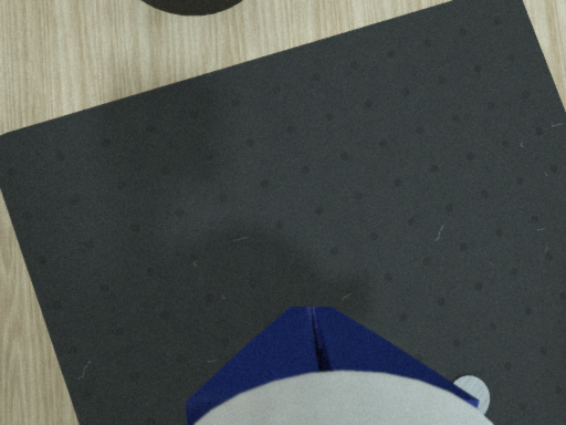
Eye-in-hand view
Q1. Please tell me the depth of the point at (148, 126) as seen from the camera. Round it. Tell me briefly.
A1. 6 inches, roughly.

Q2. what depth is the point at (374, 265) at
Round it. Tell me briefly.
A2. Close to 6 inches.

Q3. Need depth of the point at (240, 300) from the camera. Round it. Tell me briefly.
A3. 6 inches from the camera.

